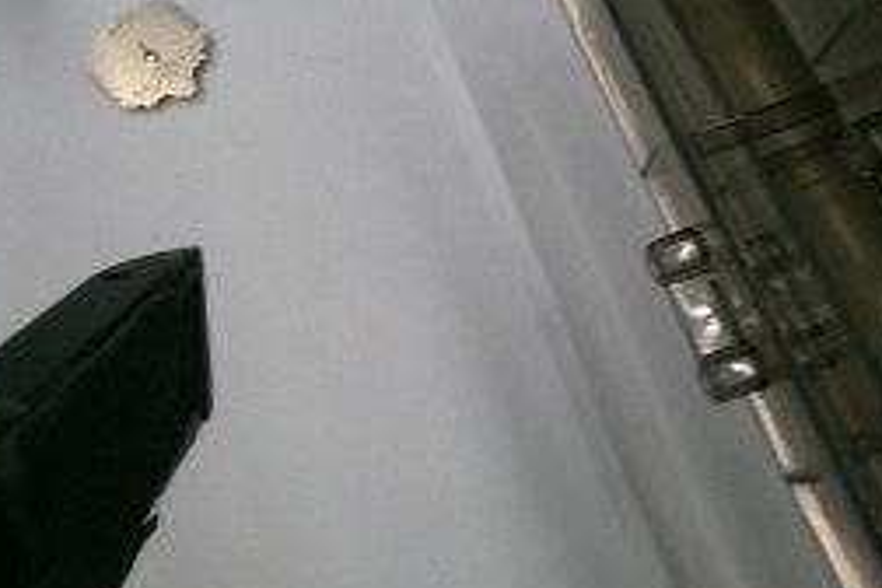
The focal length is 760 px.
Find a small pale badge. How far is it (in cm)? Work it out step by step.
Position in the image: (145, 54)
Edges: (92, 54), (204, 54)
Apparent span = 204 − 92 = 112 px
Physical span ≈ 3.7 cm
Distance from the camera = focal length × physical span ÷ apparent span = 760 × 3.7 ÷ 112 = 25.1 cm
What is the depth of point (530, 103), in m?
0.228
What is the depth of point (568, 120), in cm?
22.5
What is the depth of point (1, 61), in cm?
24.4
